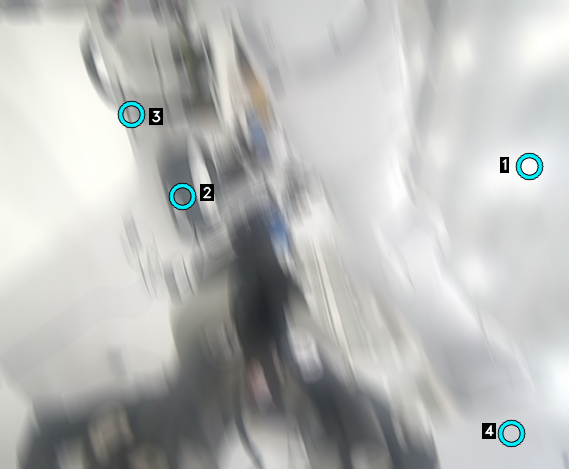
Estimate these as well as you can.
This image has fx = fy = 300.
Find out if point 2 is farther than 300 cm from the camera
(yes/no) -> no
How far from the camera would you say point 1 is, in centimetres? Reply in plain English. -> It's roughly 440 cm from the lens.
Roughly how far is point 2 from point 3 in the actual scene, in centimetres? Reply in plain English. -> They're about 62 cm apart.
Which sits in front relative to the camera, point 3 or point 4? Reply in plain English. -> That would be point 4.
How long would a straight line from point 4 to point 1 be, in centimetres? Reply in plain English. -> Just about 522 cm.
